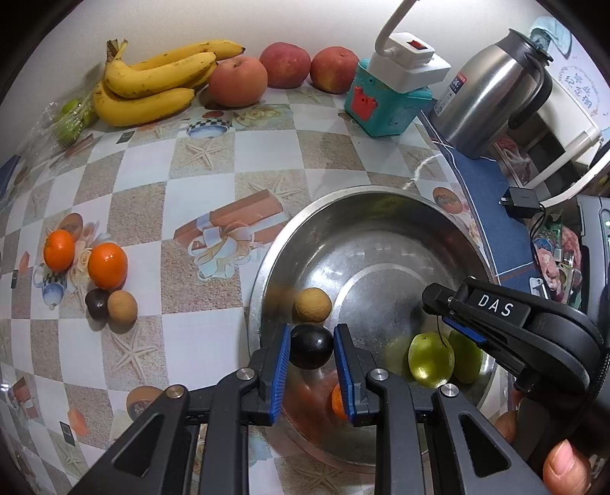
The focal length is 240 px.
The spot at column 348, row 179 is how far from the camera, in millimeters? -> The camera is 219 millimeters from the spot at column 348, row 179.
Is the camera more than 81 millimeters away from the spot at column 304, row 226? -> Yes
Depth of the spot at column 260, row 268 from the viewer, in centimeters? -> It's roughly 14.5 centimeters from the lens.
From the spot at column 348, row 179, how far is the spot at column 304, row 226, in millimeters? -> Estimated: 92 millimeters.
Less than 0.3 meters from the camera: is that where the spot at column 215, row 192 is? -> Yes
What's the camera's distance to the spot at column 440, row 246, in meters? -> 0.209 meters.
